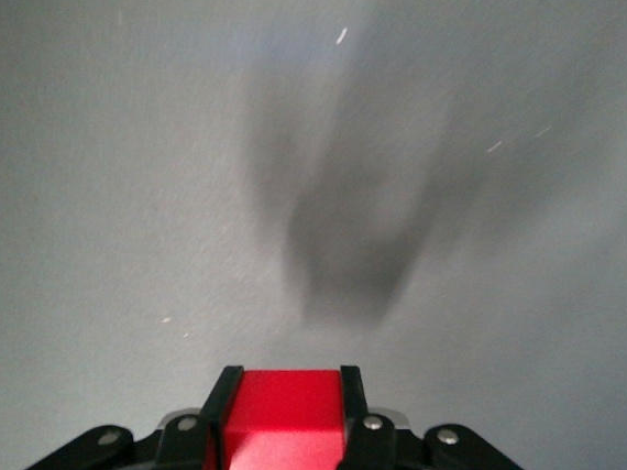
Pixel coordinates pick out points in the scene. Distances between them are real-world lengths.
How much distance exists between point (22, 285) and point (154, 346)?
0.066 metres

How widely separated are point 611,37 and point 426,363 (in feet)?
0.491

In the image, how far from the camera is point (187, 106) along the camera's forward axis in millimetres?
161

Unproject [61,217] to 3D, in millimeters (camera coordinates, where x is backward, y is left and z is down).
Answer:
(-180, 108, -8)

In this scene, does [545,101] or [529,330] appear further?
[529,330]

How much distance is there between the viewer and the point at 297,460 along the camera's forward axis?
0.120 m

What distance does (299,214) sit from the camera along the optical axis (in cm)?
17.6

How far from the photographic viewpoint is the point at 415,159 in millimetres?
166

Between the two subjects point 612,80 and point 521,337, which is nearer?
point 612,80

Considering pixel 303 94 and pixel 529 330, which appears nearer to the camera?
pixel 303 94

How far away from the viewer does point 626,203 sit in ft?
0.552

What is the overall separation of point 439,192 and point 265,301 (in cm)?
8.9

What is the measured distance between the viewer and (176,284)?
0.629 feet

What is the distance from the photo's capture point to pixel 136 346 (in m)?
0.206

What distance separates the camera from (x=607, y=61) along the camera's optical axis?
150 mm

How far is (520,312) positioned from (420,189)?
75 millimetres

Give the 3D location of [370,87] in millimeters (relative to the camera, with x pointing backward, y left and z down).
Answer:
(-157, -21, -54)

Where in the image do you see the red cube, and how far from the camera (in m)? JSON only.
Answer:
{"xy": [282, 437], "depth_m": 0.119}
